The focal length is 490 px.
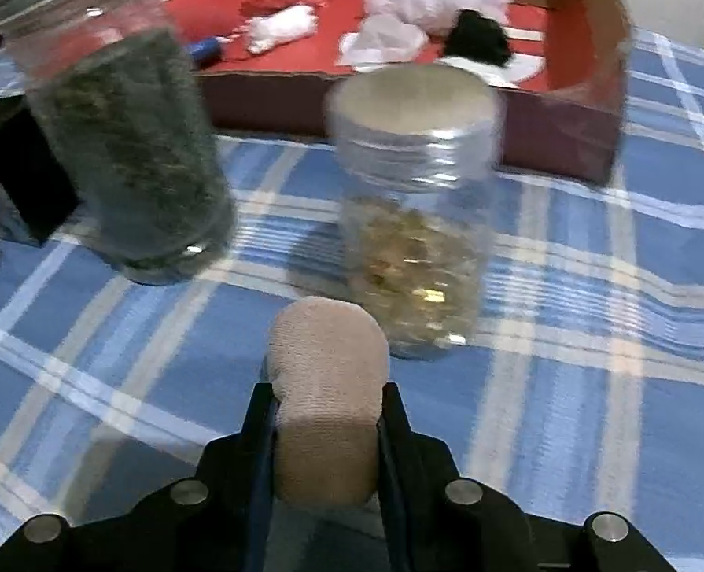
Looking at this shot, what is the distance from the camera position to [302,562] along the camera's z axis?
0.111m

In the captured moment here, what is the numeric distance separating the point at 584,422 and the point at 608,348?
2.9 centimetres

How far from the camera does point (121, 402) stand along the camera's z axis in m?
0.146

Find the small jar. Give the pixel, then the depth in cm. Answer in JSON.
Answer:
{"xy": [417, 215], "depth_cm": 11.0}

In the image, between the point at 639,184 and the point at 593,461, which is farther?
the point at 639,184

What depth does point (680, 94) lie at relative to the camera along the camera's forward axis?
0.820 feet

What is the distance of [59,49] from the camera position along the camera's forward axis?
10.7 centimetres

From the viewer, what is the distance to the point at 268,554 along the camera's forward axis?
11.2cm

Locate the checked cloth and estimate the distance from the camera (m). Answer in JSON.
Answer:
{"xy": [680, 372], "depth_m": 0.130}

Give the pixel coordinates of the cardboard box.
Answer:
(602, 10)

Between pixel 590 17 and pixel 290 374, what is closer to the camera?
pixel 290 374

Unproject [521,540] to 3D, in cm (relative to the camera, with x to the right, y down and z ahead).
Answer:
(2.7, 4.0, 6.5)

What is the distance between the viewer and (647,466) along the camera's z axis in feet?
0.371

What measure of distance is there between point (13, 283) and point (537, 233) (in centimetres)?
23.2

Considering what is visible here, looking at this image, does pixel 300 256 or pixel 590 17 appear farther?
pixel 590 17

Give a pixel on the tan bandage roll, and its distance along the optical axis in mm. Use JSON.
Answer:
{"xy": [326, 404], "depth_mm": 99}

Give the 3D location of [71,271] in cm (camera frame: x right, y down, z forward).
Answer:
(-12.5, -0.6, 19.1)

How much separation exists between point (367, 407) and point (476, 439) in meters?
0.046

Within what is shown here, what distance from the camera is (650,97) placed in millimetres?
247

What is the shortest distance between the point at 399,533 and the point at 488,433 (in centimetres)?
6.3

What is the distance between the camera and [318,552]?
0.368 feet
